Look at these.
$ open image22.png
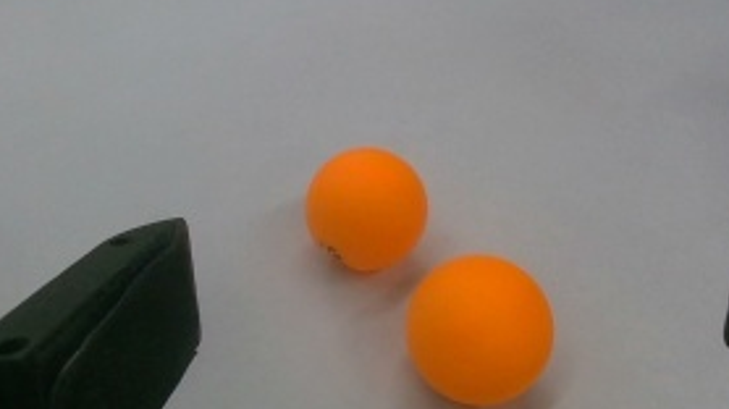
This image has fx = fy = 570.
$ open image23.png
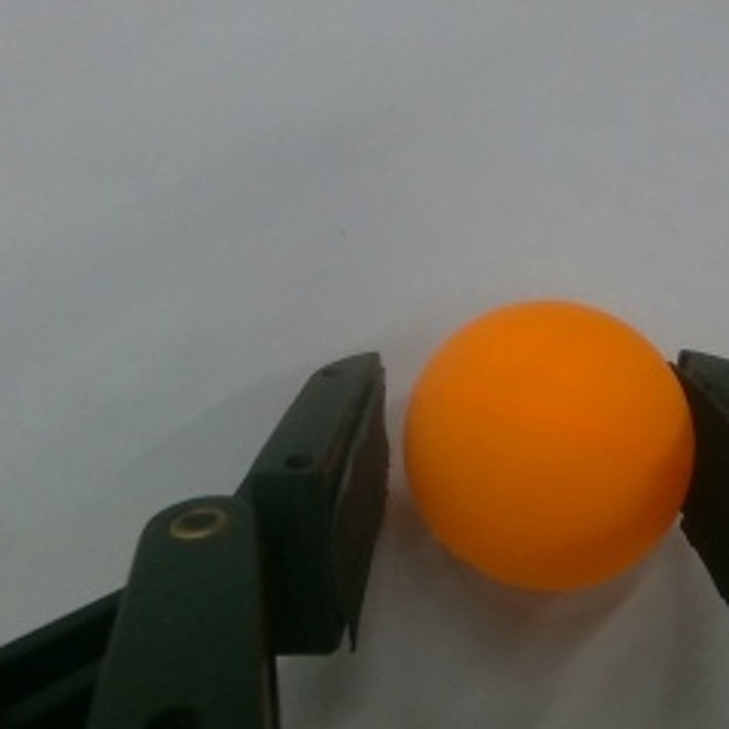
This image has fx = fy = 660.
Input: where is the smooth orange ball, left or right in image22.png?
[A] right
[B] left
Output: A
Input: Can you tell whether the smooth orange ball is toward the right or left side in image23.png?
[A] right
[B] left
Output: A
